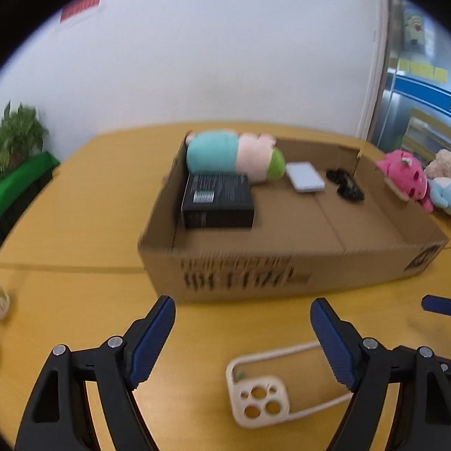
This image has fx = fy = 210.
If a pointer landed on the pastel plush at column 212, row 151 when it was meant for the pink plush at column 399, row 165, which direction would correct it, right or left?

Right.

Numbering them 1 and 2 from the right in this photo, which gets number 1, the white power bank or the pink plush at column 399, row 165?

The pink plush.

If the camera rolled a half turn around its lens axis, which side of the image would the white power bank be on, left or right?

Left.

